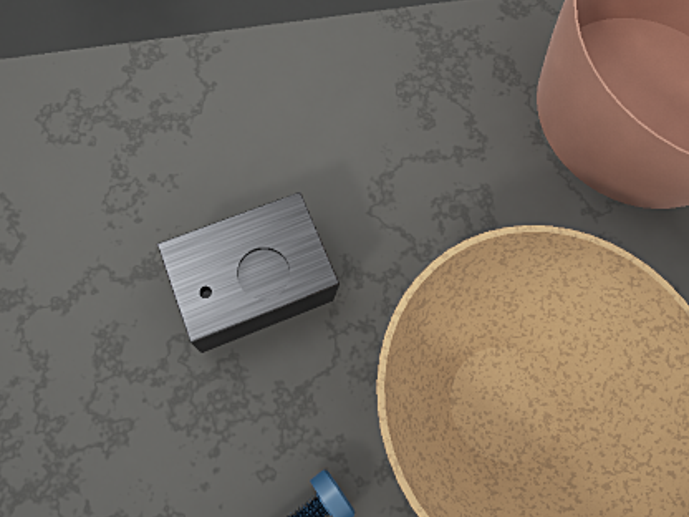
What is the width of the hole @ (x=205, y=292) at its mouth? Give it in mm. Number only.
6
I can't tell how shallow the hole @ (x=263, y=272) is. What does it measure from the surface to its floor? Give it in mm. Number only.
4
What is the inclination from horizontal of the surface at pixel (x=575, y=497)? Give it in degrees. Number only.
49
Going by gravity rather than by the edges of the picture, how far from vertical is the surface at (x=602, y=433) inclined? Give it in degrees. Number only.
44
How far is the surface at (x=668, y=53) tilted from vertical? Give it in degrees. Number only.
90
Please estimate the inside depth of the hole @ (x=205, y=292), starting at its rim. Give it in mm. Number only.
9
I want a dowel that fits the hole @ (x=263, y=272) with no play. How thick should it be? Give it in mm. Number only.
24
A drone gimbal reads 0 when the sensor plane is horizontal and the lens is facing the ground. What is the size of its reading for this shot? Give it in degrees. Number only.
16
